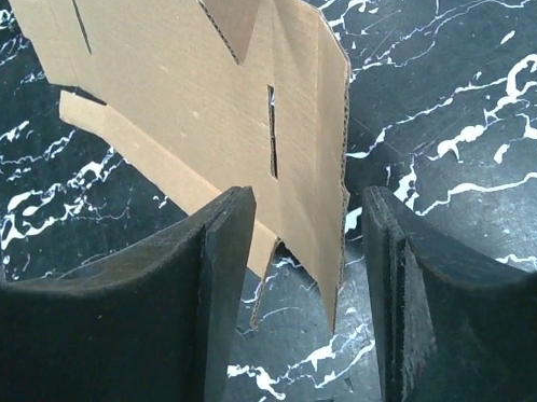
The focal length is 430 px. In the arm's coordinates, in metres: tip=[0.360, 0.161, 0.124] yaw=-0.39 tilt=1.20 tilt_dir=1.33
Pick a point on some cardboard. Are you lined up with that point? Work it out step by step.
Cardboard: at (146, 3)
Where the gripper would land if lowered straight down: (322, 203)
Gap right in the picture ~ -0.091 m
Gap up in the picture ~ 0.104 m
Picture right, in the arm's axes = (cos(yaw), sin(yaw)) = (cos(-0.39), sin(-0.39)) = (0.925, -0.380)
Picture up, in the arm's axes = (-sin(yaw), cos(yaw)) = (0.380, 0.925)
Move = gap right * picture right + gap up * picture up = -0.091 * (0.925, -0.380) + 0.104 * (0.380, 0.925) = (-0.045, 0.131) m
Goal = tip + move = (0.360, 0.161) + (-0.045, 0.131) = (0.315, 0.292) m
Distance to move = sqrt((-0.045)**2 + 0.131**2) = 0.139 m
Lined up (within 0.02 m)? 0.139 >= 0.02, so no
